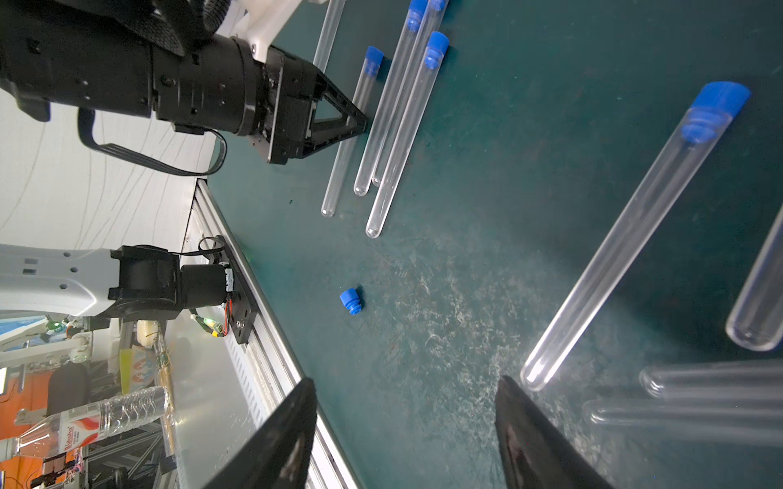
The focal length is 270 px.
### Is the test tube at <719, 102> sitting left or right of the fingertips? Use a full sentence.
To bring the tool in line with the test tube at <719, 102>, nudge it right.

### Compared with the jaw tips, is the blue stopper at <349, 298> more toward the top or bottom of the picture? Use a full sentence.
The blue stopper at <349, 298> is closer to the top edge than the jaw tips.

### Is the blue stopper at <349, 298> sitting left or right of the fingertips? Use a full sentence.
To bring the tool in line with the blue stopper at <349, 298>, nudge it left.

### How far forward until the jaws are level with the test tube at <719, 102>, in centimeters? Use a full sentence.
The forward distance from the fingertips along the gripper's axis to the test tube at <719, 102> is 7.0 centimeters.

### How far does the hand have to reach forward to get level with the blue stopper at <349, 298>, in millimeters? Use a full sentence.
The blue stopper at <349, 298> lies ahead of the gripper tips, along the gripper axis, by 142 millimeters.

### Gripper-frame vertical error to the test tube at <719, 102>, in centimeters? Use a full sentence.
The TCP, moving up or down in the end effector's frame to center on the test tube at <719, 102>, needs to go 8.4 centimeters up.

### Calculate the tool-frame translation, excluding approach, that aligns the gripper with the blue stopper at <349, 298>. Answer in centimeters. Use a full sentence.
In the end effector's frame, pointing the fingers straight at the blue stopper at <349, 298> calls for a shift of 4.9 centimeters to the left and 7.2 centimeters down.

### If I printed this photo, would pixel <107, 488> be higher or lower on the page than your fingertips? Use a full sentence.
Pixel <107, 488> is lower in the photo.

